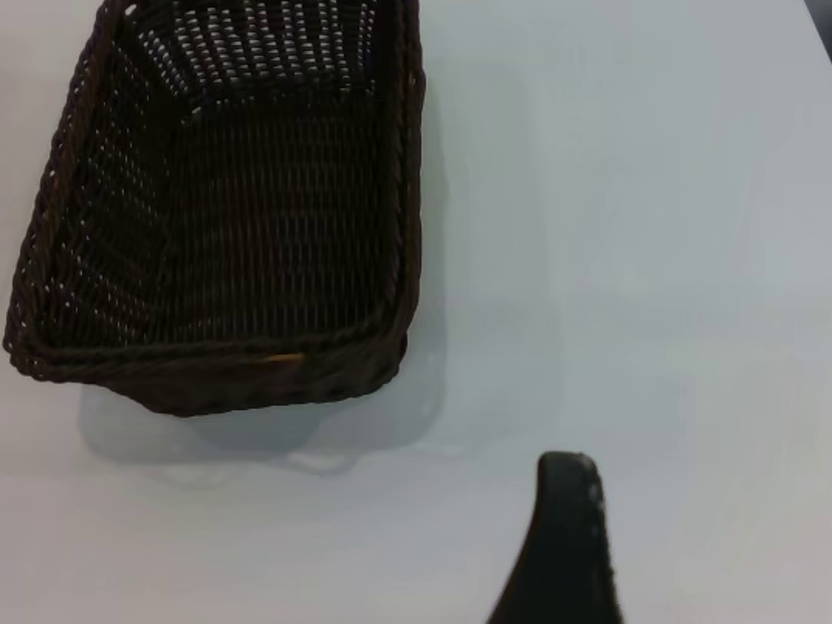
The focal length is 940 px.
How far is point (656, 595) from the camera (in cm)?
50.1
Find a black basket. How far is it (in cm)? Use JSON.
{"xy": [228, 191], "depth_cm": 64.6}
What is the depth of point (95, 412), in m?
0.564
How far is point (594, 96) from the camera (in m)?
0.698
